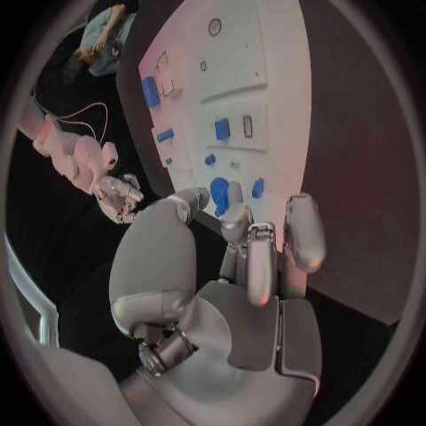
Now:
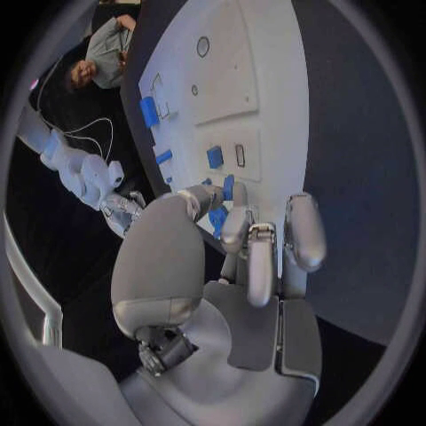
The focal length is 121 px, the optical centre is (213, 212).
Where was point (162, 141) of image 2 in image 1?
[164, 120]
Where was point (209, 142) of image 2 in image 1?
[215, 115]
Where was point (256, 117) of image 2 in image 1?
[264, 91]
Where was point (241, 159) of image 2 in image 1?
[249, 130]
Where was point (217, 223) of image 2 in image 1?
[221, 199]
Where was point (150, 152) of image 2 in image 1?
[148, 134]
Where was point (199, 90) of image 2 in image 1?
[208, 66]
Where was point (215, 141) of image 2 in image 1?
[222, 114]
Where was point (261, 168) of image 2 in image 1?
[267, 138]
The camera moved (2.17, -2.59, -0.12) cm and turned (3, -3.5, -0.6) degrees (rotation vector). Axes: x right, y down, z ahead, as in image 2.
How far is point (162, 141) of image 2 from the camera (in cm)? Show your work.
In image 1: (164, 120)
Lens distortion: too large to triangulate
Estimated depth ≈ 26.9 cm
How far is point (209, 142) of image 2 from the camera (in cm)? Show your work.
In image 1: (215, 115)
Lens distortion: too large to triangulate
Estimated depth ≈ 17.2 cm
